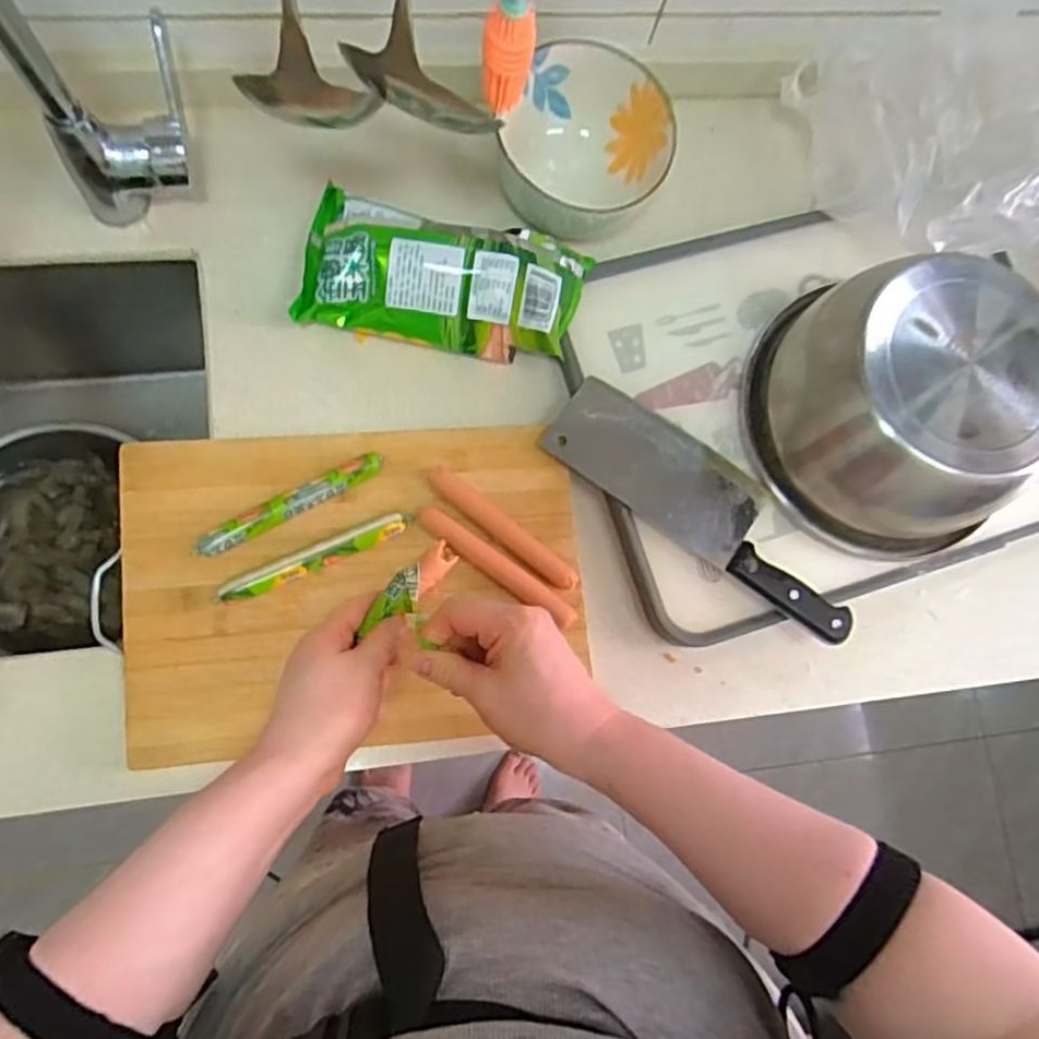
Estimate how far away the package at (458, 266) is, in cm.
59.5
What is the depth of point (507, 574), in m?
0.57
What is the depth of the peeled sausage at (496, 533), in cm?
58.0
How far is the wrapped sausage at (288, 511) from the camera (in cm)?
55.8
